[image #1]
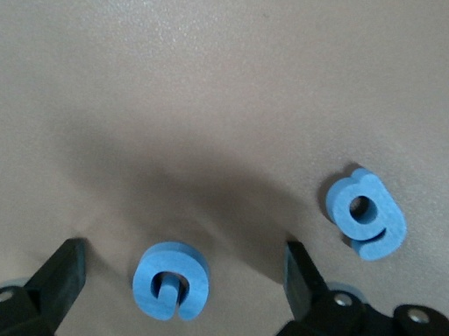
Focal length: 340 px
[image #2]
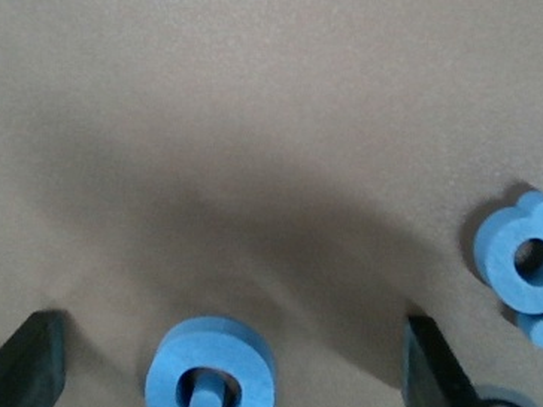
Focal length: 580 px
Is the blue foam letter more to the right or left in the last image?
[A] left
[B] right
[A] left

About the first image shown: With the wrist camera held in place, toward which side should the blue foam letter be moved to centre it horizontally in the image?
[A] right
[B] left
[A] right

